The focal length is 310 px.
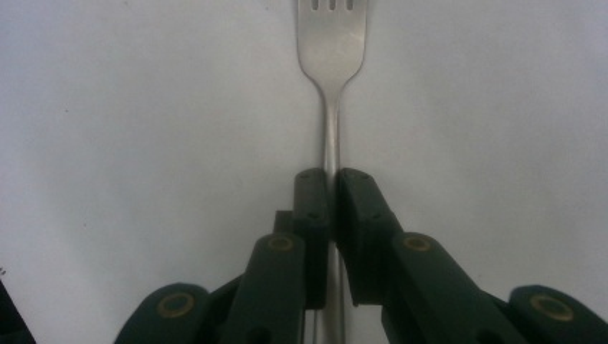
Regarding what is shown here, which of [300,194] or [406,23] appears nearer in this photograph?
[300,194]

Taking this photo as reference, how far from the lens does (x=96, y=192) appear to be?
11.2 centimetres

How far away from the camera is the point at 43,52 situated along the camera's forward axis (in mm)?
111

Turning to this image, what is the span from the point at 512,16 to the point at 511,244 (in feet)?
0.264

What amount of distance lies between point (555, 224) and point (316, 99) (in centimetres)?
9.6

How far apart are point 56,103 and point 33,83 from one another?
0.035ft

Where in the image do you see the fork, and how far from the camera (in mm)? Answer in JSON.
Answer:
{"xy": [331, 43], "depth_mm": 91}

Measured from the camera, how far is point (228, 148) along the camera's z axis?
0.111m

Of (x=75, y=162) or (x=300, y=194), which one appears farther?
(x=75, y=162)

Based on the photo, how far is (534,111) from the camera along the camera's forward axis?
0.109m

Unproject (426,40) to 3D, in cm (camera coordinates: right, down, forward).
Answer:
(4.3, -4.6, 10.9)

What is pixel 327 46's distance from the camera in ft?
0.299

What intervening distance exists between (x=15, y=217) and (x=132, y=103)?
6.0 cm

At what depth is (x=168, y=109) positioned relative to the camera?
0.363ft

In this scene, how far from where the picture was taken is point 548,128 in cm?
10.9

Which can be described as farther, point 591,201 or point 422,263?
point 591,201

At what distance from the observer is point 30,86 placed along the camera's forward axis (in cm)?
11.1

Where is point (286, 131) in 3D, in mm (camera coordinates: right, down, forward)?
(-6, -14, 110)
